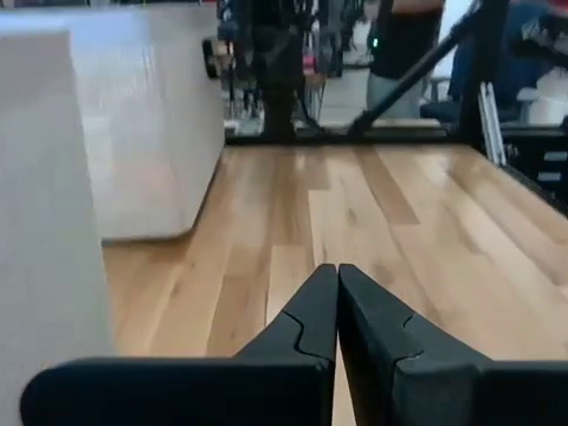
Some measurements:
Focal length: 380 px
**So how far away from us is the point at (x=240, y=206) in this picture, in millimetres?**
approximately 503 millimetres

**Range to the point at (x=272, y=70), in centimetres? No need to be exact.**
approximately 51 centimetres

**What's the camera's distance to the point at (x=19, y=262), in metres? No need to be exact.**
approximately 0.17 metres

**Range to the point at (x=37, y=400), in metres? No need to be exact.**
approximately 0.04 metres

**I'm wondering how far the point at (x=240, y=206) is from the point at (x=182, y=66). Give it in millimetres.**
approximately 186 millimetres

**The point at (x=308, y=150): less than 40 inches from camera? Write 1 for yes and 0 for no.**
1

